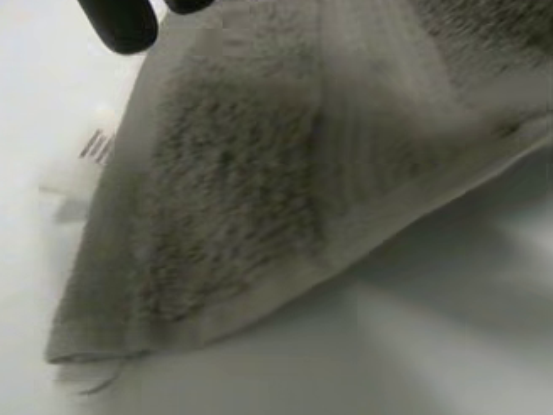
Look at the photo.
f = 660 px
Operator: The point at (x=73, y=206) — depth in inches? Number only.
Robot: 12.9
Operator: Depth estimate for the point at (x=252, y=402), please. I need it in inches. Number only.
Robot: 9.2
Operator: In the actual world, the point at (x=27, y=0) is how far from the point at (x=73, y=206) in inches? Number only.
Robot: 9.4
